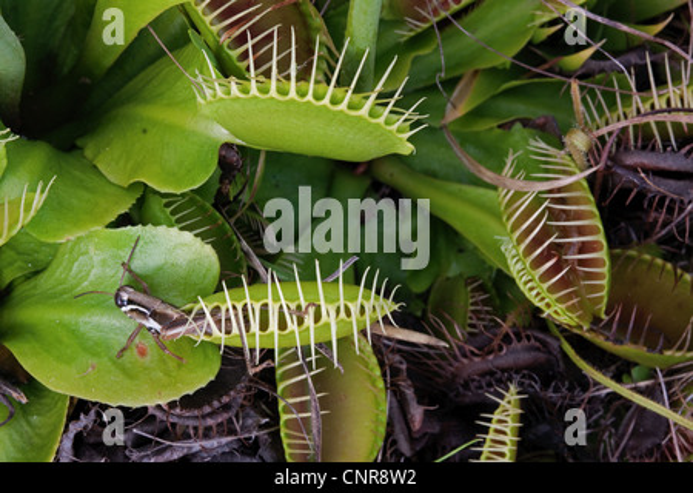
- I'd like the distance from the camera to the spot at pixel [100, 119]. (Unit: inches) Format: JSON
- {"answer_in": 5.7}
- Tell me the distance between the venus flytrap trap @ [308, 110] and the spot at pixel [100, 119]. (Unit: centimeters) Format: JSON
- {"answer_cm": 3.7}
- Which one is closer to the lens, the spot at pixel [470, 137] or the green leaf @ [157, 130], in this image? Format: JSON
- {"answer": "green leaf @ [157, 130]"}
